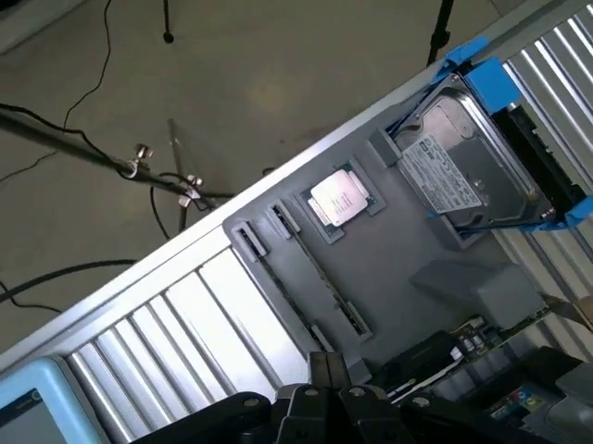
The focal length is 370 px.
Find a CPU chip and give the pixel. (339, 195)
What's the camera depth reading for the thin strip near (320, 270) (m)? 0.323 metres.
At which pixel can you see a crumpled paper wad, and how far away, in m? No crumpled paper wad in this image.
